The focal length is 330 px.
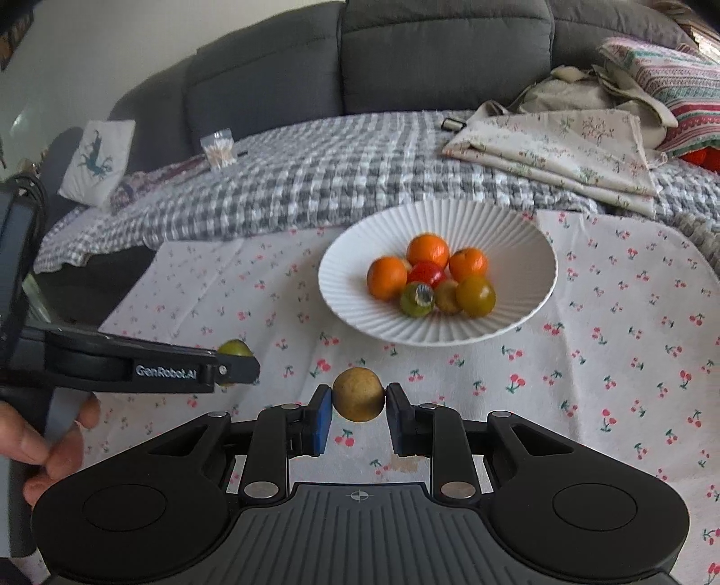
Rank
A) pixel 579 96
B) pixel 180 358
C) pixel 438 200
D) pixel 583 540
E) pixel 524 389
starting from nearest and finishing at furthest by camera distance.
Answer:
pixel 583 540 → pixel 180 358 → pixel 524 389 → pixel 438 200 → pixel 579 96

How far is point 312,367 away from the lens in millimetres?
276

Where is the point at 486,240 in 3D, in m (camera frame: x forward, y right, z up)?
(0.321, 0.128, 0.071)

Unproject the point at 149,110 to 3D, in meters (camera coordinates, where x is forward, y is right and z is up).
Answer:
(0.930, -0.816, 0.774)

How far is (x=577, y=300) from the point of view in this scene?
0.862 feet

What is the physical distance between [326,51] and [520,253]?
0.87 m

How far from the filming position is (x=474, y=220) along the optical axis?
338 millimetres

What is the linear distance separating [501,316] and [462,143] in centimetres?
27.8

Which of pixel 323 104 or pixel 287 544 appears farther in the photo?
pixel 323 104

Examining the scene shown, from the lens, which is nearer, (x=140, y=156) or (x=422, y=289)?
(x=422, y=289)

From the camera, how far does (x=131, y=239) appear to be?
574 millimetres

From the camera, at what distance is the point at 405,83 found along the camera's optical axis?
70.8cm

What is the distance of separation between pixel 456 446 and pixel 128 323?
1.561 feet

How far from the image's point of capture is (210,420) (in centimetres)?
8.5

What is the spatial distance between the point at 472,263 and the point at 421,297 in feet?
0.24

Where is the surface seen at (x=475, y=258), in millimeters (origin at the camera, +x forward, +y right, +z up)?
(288, 103, 48)

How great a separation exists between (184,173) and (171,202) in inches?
14.73

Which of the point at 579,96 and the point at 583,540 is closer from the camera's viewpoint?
the point at 583,540

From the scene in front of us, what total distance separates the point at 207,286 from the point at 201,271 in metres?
0.05

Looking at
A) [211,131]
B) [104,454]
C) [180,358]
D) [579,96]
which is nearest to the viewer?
[180,358]

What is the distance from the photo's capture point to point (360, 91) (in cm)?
77.1

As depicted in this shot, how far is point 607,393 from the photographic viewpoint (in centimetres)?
19.2

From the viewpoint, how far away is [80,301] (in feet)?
2.39
